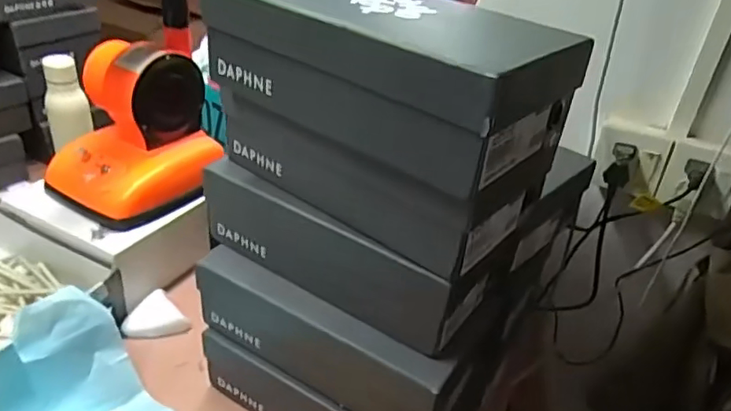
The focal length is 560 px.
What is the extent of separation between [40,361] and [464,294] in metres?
0.465

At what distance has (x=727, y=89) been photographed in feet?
2.154

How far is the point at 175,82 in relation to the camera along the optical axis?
79.4 centimetres

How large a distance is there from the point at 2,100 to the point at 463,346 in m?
0.892

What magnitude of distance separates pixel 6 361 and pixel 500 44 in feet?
1.914

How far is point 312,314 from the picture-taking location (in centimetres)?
58.0

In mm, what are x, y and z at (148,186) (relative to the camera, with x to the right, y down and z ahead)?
(-301, -26, 782)

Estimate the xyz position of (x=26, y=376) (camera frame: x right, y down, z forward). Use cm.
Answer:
(-36.4, 18.4, 60.5)

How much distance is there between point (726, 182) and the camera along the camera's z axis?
671 millimetres

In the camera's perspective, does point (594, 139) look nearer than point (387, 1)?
No

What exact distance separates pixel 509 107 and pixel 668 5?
1.334ft

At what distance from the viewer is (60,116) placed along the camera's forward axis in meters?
0.976

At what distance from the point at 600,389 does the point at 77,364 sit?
755 mm

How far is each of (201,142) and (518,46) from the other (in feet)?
1.869

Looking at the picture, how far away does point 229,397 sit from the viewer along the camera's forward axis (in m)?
0.679

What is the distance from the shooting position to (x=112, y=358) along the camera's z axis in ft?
2.201

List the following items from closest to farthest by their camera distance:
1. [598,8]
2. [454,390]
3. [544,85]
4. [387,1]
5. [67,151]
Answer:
[544,85]
[387,1]
[454,390]
[598,8]
[67,151]

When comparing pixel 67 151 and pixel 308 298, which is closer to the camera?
pixel 308 298

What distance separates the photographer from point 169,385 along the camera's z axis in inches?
28.07

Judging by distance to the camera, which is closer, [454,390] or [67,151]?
[454,390]

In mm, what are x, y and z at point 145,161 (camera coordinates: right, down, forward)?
(-308, -61, 788)

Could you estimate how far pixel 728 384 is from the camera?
74.5cm

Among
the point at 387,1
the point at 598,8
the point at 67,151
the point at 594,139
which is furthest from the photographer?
the point at 67,151
